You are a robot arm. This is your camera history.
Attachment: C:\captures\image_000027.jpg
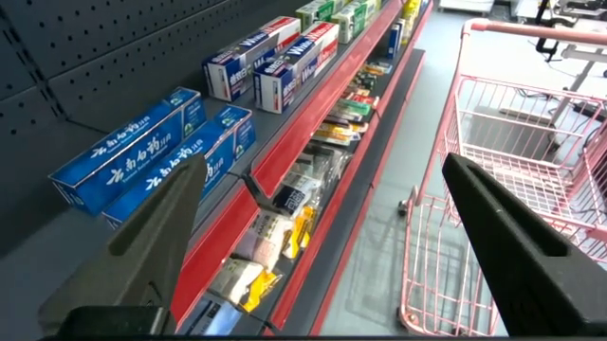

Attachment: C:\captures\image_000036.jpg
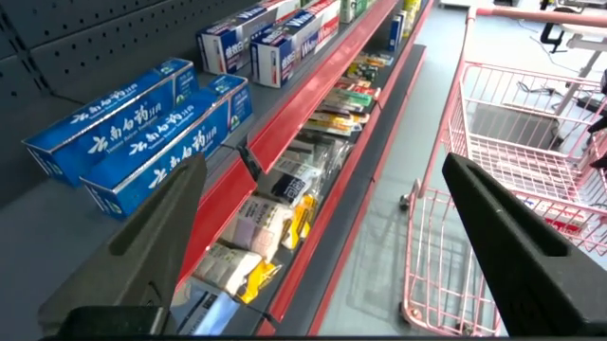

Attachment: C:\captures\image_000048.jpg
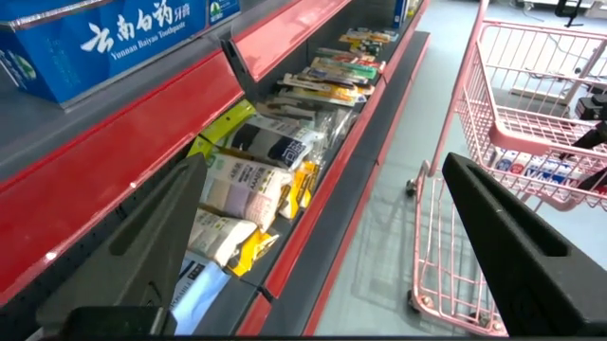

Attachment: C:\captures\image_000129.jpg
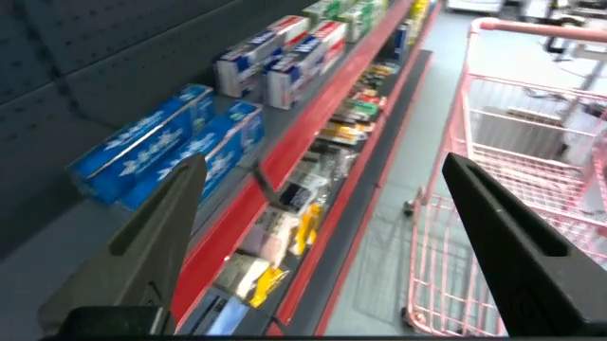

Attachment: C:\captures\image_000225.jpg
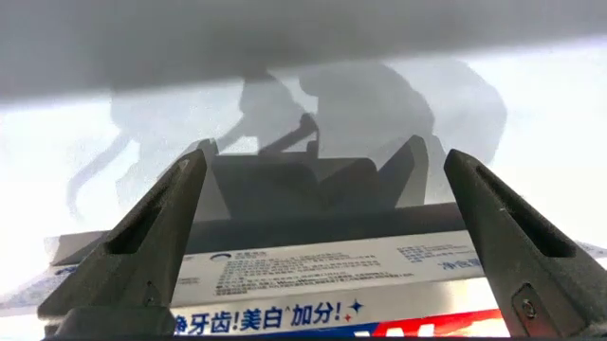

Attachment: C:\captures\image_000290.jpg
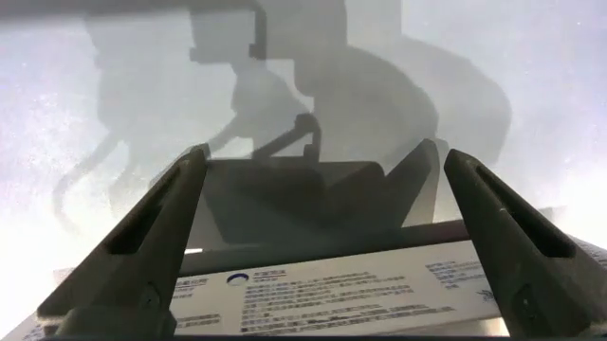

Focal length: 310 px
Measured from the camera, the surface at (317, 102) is 132 mm away.
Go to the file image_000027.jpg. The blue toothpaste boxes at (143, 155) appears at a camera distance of 341 mm.
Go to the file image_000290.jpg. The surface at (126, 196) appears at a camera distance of 134 mm.
